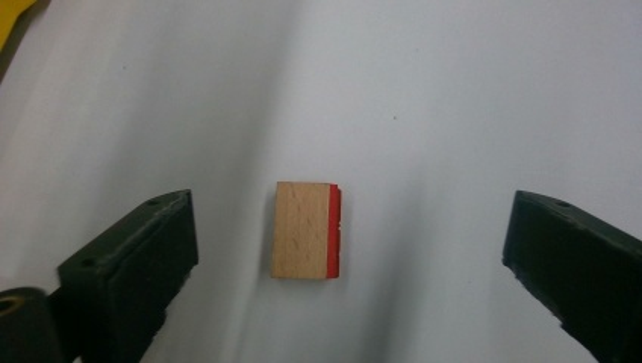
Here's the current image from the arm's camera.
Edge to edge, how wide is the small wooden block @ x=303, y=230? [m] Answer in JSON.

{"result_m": 0.026}

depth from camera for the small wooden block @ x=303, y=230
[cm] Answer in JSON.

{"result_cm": 12.3}

